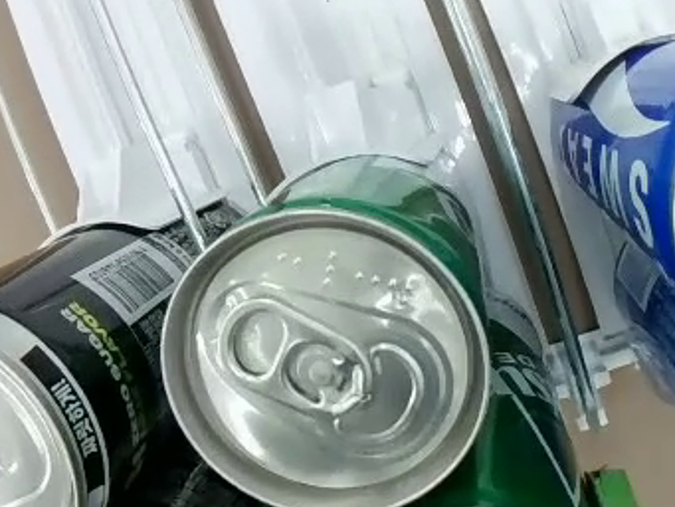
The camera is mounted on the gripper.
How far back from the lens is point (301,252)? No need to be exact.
about 104 millimetres

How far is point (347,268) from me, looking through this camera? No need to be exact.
about 103 millimetres

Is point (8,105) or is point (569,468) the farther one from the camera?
point (8,105)

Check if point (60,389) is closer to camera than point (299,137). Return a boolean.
true

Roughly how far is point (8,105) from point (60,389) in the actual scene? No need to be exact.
about 182 millimetres

